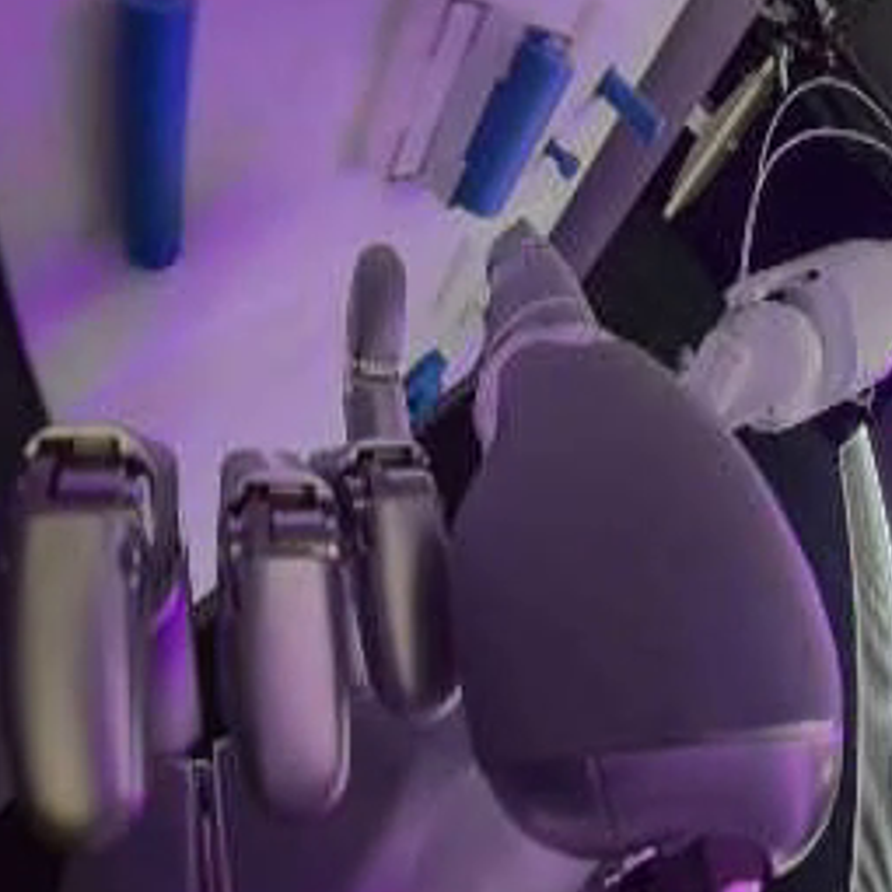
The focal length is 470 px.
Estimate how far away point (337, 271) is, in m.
0.185
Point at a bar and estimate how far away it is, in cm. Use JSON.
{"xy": [515, 120], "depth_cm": 15.4}
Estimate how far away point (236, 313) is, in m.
0.151
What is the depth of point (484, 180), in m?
0.170
